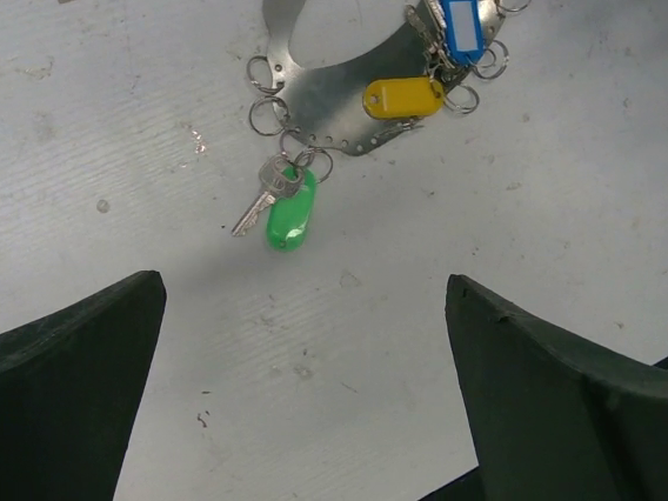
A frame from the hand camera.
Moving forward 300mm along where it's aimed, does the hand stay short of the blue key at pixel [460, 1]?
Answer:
No.
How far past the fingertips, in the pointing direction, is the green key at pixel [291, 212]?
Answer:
About 107mm.
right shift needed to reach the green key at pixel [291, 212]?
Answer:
No.
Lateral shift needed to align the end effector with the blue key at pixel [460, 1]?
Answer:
87mm to the right.
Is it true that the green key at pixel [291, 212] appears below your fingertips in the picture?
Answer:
No.
